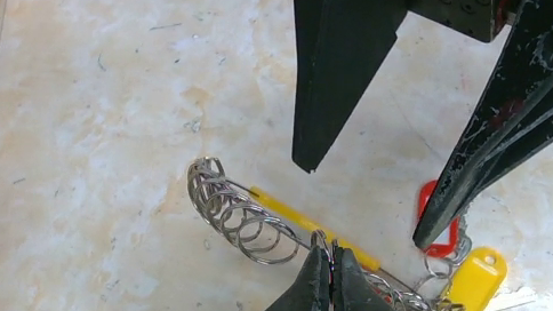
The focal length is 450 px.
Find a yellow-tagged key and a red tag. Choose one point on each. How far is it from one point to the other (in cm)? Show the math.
Yellow-tagged key: at (479, 277), depth ≈ 23.5 cm
Red tag: at (443, 247), depth ≈ 24.7 cm
Difference across the image ≈ 2.2 cm
Depth difference = 24.7 − 23.5 = 1.2 cm
Distance = √(difference across the image² + depth difference²) = √(2.2² + 1.2²) = 2.5 cm
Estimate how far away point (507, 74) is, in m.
0.113
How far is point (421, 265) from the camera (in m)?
0.245
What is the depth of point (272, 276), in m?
0.248
